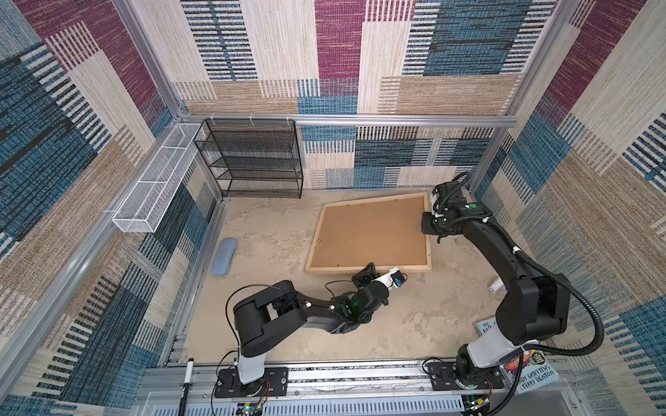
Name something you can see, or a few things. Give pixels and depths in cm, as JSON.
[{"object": "black wire mesh shelf", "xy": [248, 157], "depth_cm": 112.1}, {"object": "aluminium base rail", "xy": [327, 390], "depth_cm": 73.6}, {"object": "white wire mesh basket", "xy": [140, 211], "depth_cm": 71.1}]
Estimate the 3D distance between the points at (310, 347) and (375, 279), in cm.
29.5
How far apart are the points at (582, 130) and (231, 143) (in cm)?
113.9
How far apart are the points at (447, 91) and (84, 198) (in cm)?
109.0
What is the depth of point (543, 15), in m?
0.755
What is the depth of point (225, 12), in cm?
72.3
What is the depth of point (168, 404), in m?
0.717
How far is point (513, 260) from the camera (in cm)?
49.6
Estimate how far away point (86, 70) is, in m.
0.606
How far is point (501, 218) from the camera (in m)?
1.071
